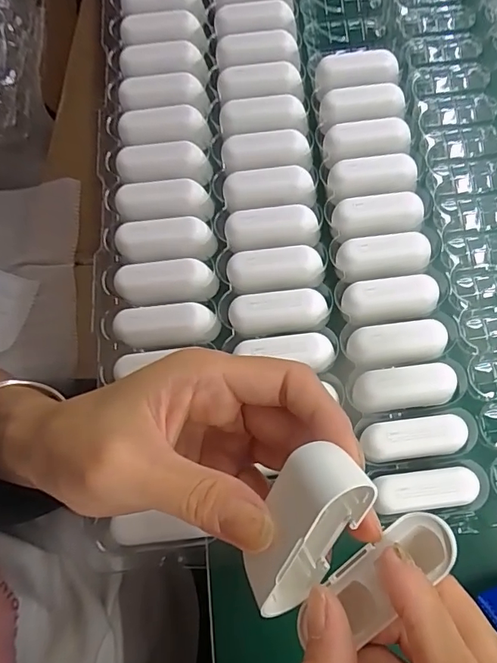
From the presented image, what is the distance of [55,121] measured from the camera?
95.5 cm

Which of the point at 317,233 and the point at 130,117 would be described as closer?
the point at 317,233

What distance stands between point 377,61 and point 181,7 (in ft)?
0.547

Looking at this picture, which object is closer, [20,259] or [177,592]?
[177,592]

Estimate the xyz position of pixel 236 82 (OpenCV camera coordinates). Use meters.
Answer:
(-0.002, -0.185, 0.367)

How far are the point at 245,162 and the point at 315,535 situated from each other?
265mm

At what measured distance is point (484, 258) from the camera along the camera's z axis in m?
0.304

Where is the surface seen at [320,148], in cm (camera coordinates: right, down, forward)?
(5.7, -13.0, 33.5)

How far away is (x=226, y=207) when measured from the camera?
0.336 m

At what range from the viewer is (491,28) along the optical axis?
14.27 inches

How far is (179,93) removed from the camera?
1.216ft

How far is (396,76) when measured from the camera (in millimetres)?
342

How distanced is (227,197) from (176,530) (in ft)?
0.726

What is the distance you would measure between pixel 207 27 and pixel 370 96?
0.495ft

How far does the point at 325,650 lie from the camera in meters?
0.137

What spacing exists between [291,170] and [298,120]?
4.4cm

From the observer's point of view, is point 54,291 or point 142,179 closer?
point 142,179

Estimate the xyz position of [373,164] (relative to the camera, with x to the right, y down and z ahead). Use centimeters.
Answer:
(9.1, -11.6, 31.8)

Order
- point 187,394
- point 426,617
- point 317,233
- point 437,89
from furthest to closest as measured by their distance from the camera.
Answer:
point 437,89 → point 317,233 → point 187,394 → point 426,617

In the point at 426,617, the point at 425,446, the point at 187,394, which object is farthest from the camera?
the point at 425,446

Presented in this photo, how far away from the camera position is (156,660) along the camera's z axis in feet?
1.136

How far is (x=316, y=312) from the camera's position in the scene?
0.964ft

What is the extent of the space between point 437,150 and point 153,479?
309mm
